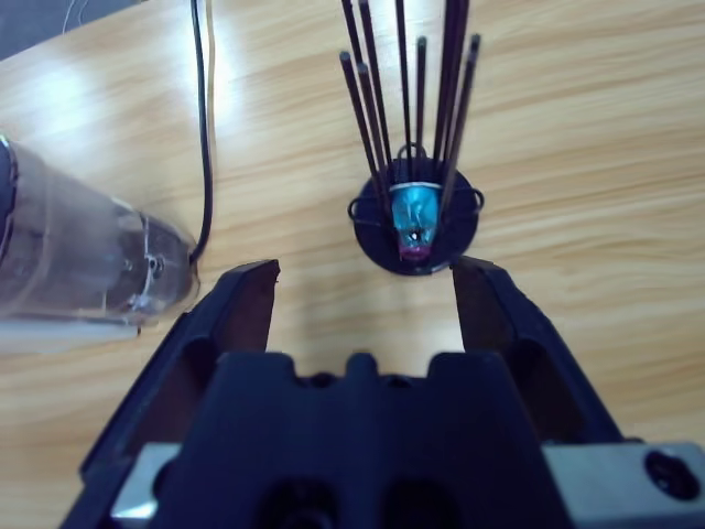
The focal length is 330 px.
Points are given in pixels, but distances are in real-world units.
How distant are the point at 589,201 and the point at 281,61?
0.339m

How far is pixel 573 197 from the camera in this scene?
0.284 meters

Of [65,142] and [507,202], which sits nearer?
[507,202]

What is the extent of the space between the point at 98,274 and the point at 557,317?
345 mm

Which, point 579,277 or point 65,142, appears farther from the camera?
point 65,142

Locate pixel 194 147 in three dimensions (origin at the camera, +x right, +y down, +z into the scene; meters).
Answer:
(-0.180, -0.143, 0.352)

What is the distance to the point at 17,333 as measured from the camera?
0.220 m

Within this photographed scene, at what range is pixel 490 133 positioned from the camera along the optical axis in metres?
0.305

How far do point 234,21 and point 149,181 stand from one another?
0.691 feet

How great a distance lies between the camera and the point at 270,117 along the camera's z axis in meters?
0.344

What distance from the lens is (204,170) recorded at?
341 mm

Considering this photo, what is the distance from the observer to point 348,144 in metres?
0.326

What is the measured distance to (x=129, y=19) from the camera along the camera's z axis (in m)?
0.402

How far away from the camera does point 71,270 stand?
200mm

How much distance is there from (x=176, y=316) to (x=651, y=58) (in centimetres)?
51.7

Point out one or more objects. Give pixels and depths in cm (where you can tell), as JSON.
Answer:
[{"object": "black cable", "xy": [204, 122]}, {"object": "black capsule stand", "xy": [413, 220], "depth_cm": 22.2}]

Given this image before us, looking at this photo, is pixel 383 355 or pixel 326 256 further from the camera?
pixel 326 256

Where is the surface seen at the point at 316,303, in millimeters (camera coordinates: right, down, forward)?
(-41, 22, 302)
